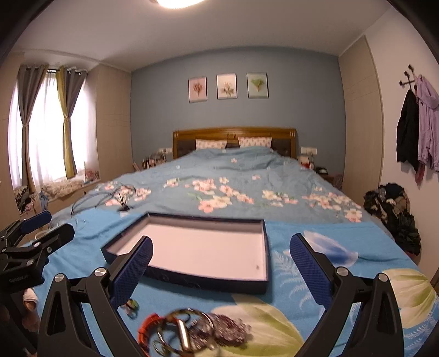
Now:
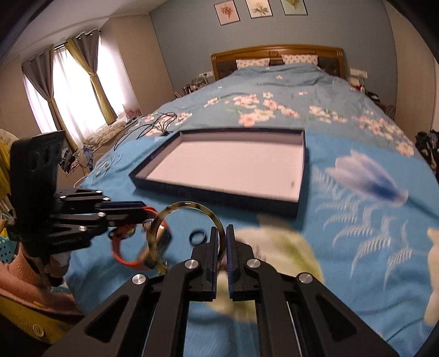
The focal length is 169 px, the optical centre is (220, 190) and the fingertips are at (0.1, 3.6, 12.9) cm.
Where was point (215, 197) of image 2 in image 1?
[191, 280]
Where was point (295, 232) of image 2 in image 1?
[266, 304]
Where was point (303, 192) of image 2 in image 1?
[268, 273]
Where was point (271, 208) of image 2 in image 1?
[242, 287]
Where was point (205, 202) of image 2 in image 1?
[181, 285]
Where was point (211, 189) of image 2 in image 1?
[187, 273]
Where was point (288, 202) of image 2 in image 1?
[257, 282]
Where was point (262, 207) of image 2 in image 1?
[235, 288]
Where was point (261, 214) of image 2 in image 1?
[234, 293]
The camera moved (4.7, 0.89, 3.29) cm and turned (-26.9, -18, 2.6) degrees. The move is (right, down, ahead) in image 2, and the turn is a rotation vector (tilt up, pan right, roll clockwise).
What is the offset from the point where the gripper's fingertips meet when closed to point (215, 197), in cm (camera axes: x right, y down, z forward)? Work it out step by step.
Match in image 1: (191, 280)
Lens distortion: significant, but it mostly cancels in the depth
With the camera's turn undone = (191, 280) rotated by (26.9, 18, -2.6) degrees = (248, 193)
Disparity in x = 248 - 215 = 33 px
Pixels from centre = 248 - 220 = 28 px
Depth = (focal length · move right - pixels from centre · move ahead) / disparity = (169 · 4.7 - 28 · 3.29) / 33 = (794.3 - 92.12) / 33 = 702.18 / 33 = 21.3 cm
Right of the camera = (x - centre x) · depth / focal length = (215 - 220) · 21.3 / 169 = -0.6 cm
Down from the camera = (y - centre y) · depth / focal length = (197 - 190) · 21.3 / 169 = 0.9 cm
Offset = (right, down, depth) - fingertips = (-0.6, 0.9, 21.3) - (0.1, 3.6, 12.9) = (-0.7, -2.7, 8.4) cm
Between the fingers? no
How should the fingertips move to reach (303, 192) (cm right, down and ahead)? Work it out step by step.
Match in image 1: (268, 273)
Lens distortion: too large to triangulate
Depth ≈ 21.1 cm
Right of the camera ≈ 11.4 cm
Down from the camera ≈ 0.4 cm
Offset = (right, down, depth) - fingertips = (11.4, 0.4, 21.1) - (0.1, 3.6, 12.9) = (11.3, -3.2, 8.2) cm
Between the fingers? no
